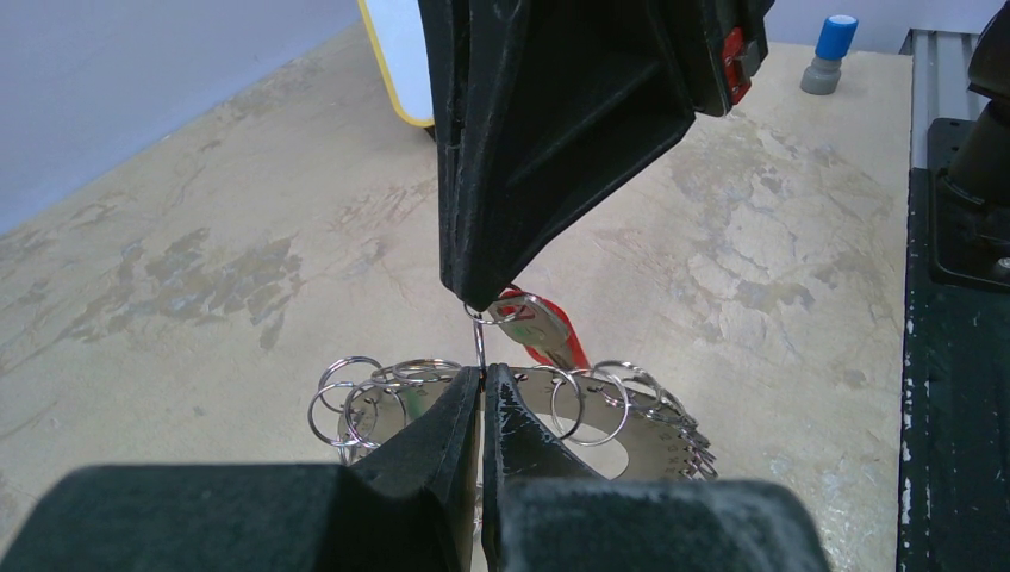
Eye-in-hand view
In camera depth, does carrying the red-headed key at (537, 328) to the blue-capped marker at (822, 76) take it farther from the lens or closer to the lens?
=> Farther.
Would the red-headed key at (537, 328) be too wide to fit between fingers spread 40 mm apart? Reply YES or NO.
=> NO.
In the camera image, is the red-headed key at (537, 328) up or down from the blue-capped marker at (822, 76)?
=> Down.
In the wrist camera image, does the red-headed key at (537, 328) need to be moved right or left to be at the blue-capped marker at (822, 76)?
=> Right.
